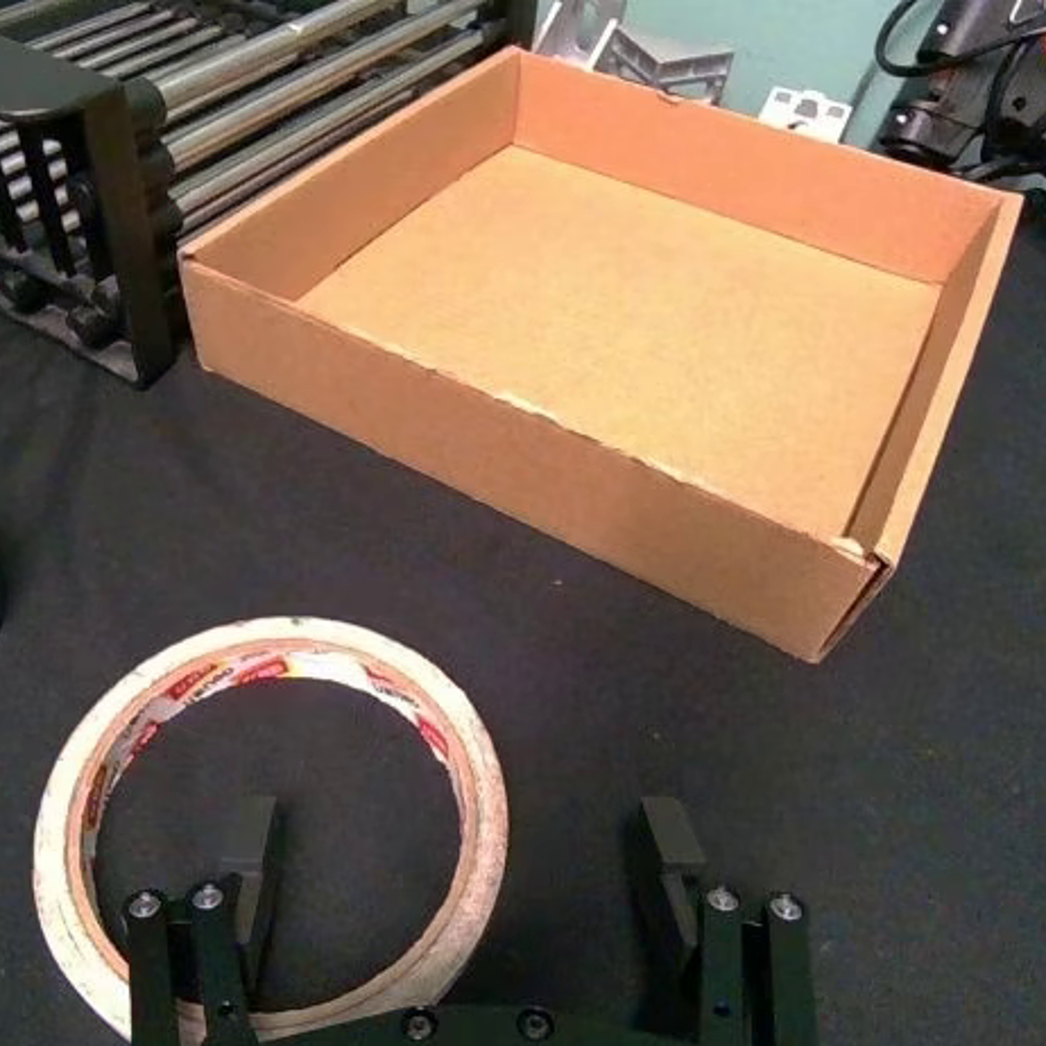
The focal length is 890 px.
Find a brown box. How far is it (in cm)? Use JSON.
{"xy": [637, 318], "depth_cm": 30.8}
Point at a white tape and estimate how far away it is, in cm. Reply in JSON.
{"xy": [275, 802], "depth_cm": 17.7}
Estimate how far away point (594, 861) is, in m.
0.184
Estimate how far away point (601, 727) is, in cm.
20.5
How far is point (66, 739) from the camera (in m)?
0.196
